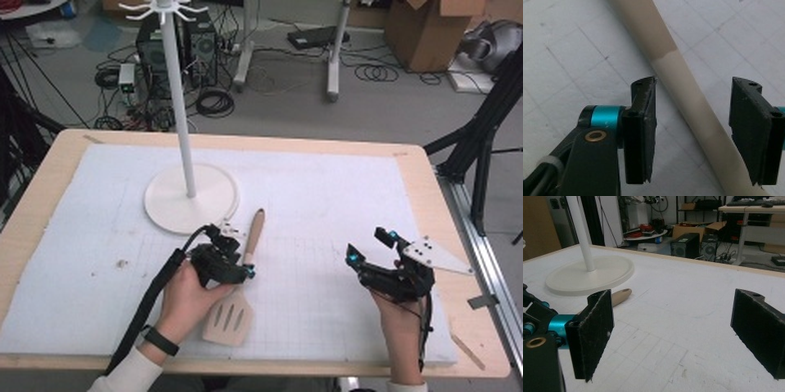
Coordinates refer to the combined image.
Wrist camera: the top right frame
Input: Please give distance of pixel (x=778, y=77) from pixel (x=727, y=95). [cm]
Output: 3.2 cm
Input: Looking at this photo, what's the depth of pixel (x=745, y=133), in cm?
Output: 8.3 cm
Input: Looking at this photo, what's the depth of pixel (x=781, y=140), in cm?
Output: 6.7 cm
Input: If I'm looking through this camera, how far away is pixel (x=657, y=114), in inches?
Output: 4.6 in
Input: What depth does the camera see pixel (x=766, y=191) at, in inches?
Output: 4.0 in
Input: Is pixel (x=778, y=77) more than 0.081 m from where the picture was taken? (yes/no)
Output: Yes
